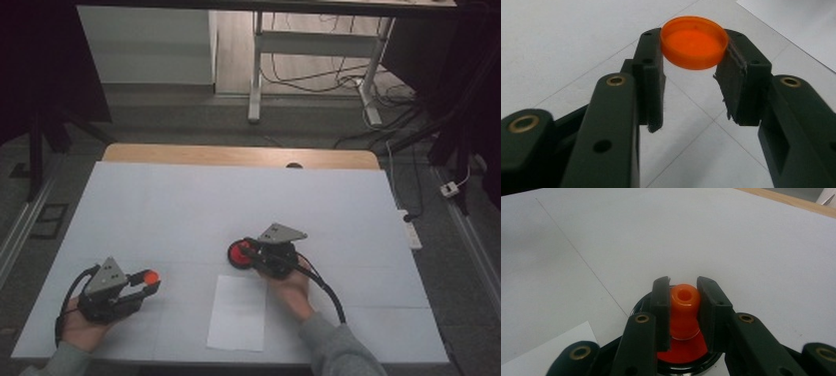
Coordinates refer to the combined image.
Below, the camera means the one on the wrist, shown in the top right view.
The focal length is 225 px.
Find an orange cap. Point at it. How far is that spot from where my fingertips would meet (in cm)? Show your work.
Where the fingertips would meet: at (685, 59), depth ≈ 10.8 cm
Orange cap: at (694, 41), depth ≈ 11.2 cm
Forward = object depth - fingertip depth = 11.2 - 10.8 = 0.4 cm
Right of the fingertips ≈ 0.5 cm
Down from the fingertips ≈ -0.9 cm
Distance = √(forward² + right² + down²) = √(0.4² + 0.5² + (-0.9)²) = 1.1 cm
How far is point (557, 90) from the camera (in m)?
0.165
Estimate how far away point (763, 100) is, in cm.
8.5
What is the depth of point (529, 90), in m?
0.164
